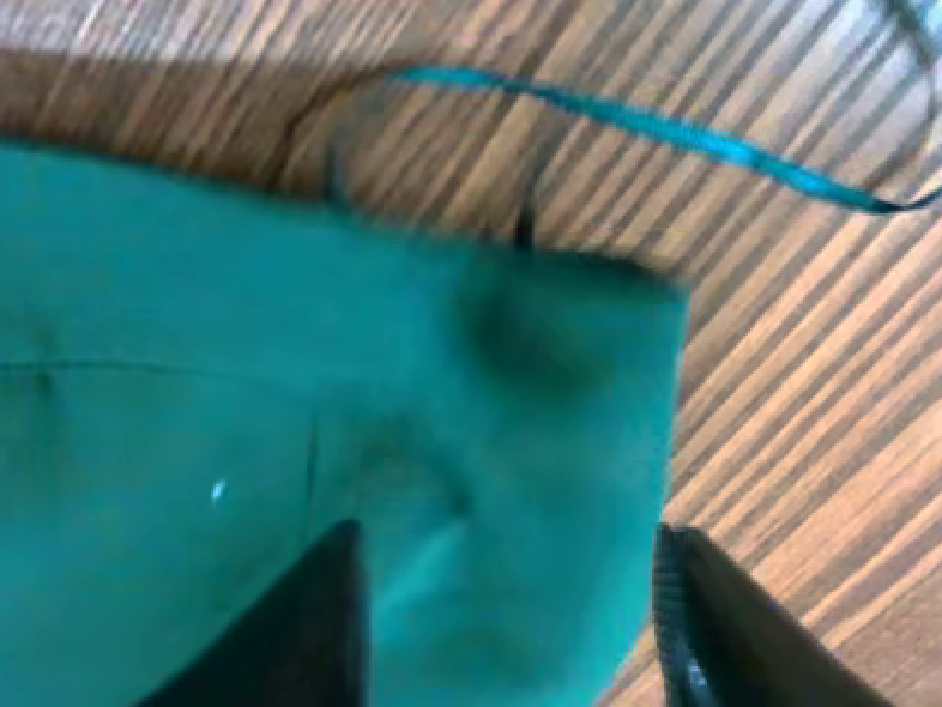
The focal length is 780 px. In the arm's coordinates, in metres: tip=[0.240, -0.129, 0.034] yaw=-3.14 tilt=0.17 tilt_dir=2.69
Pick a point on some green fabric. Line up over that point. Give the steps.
Green fabric: at (123, 367)
Spot straight below the gripper: (494, 372)
Offset right in the picture ≈ -0.058 m
Offset up in the picture ≈ 0.005 m
Picture right, in the arm's axes = (cos(yaw), sin(yaw)) = (cos(-3.14), sin(-3.14)) = (-1.000, -0.002)
Picture up, in the arm's axes = (-sin(yaw), cos(yaw)) = (0.002, -1.000)
Move = offset right × picture right + offset up × picture up = -0.058 × (-1.000, -0.002) + 0.005 × (0.002, -1.000) = (0.058, -0.005) m
Goal = tip + move = (0.240, -0.129) + (0.058, -0.005) = (0.298, -0.134) m
Length of the move = √(0.058² + (-0.005)²) = 0.058 m
Already lined up (within 0.02 m)? 0.058 ≥ 0.02, so no
